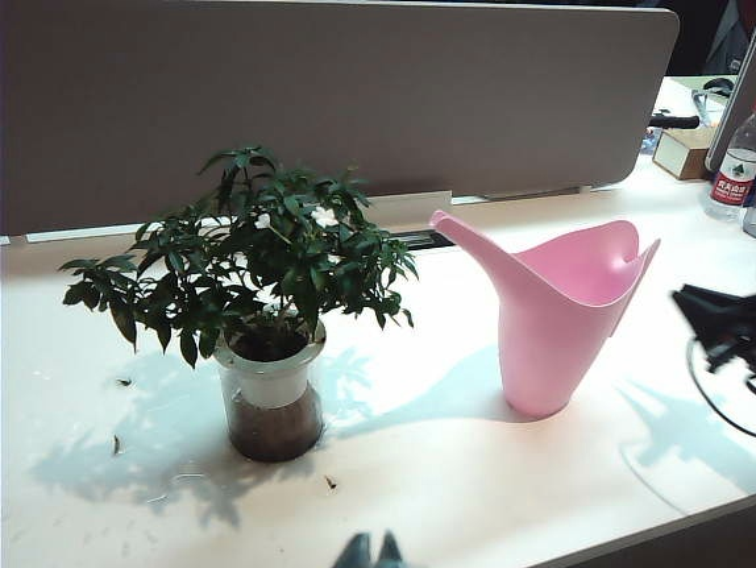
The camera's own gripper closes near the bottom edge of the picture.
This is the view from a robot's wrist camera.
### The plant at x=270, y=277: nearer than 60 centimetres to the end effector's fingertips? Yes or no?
yes

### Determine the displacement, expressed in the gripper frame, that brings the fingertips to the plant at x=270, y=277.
12.4 centimetres left, 12.5 centimetres down, 36.9 centimetres forward

